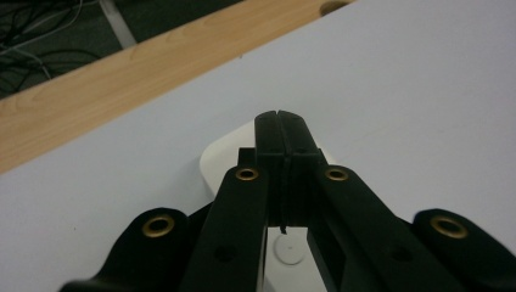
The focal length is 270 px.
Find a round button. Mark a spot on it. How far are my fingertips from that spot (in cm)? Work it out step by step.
Where the fingertips would meet: at (281, 150), depth ≈ 11.2 cm
Round button: at (289, 246), depth ≈ 12.8 cm
Forward = object depth - fingertip depth = 12.8 - 11.2 = 1.6 cm
Right of the fingertips ≈ 0.5 cm
Down from the fingertips ≈ 4.7 cm
Distance = √(forward² + right² + down²) = √(1.6² + 0.5² + 4.7²) = 5.0 cm
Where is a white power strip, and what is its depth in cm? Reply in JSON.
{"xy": [292, 275], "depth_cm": 12.1}
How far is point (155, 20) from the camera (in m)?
1.33
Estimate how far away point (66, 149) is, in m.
0.19
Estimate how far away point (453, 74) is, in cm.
22.8
